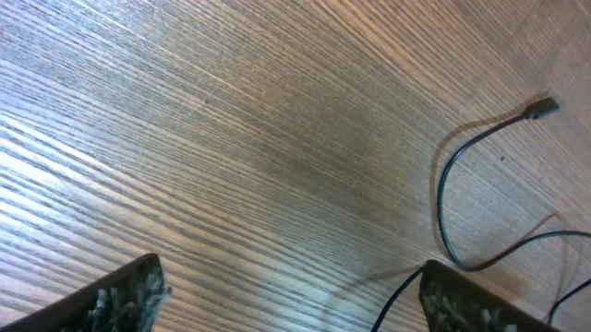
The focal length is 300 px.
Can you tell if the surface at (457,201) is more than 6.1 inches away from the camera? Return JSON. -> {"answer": true}
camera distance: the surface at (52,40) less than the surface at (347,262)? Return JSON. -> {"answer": true}
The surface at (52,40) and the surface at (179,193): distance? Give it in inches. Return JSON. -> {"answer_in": 3.4}
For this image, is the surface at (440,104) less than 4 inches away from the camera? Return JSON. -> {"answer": false}
